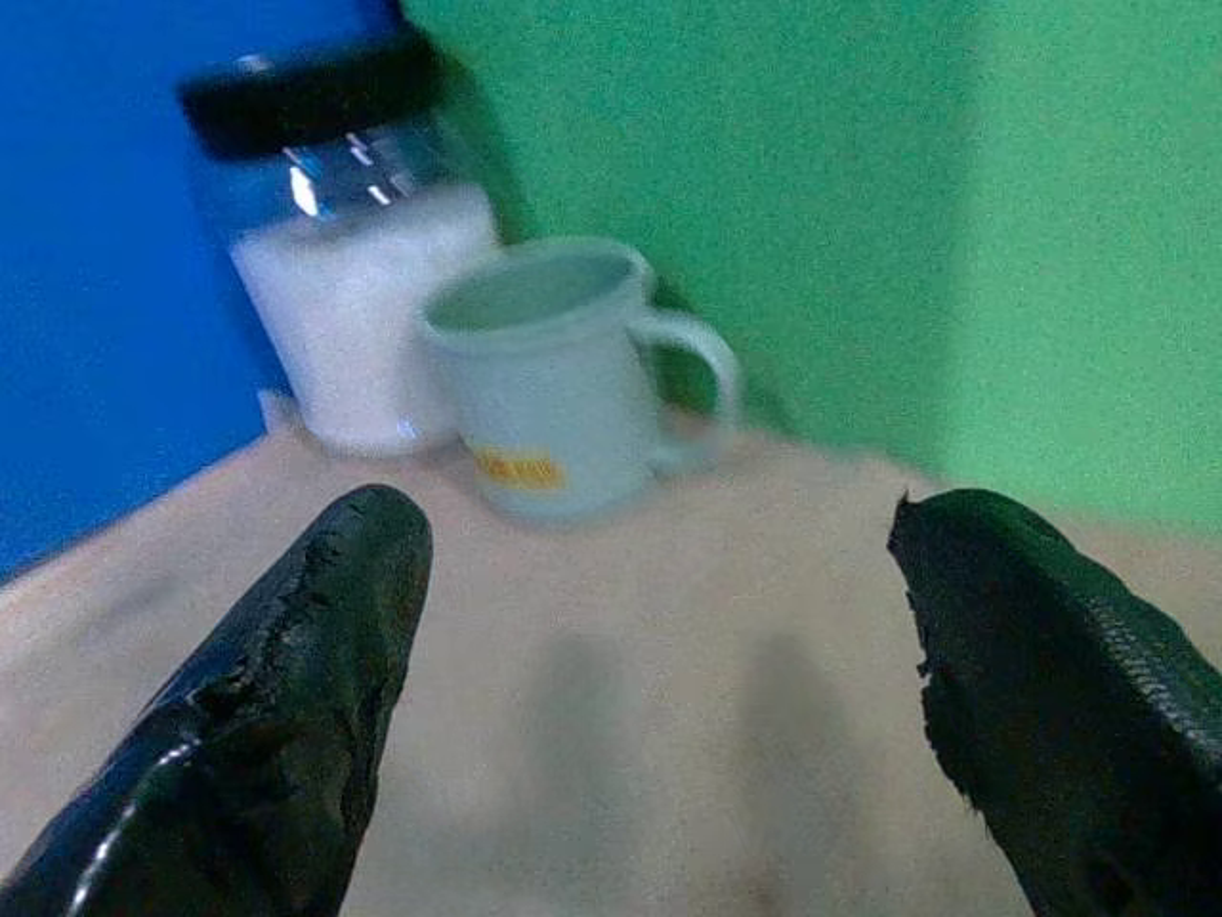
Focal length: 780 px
Operator: Estimate how far from the lens the mug is. (in metres) Reply in plain English.
Robot: Around 0.247 m.
Operator: In the real world, how wide is the mug? (in metres) Reply in plain English.
Robot: 0.093 m or so.
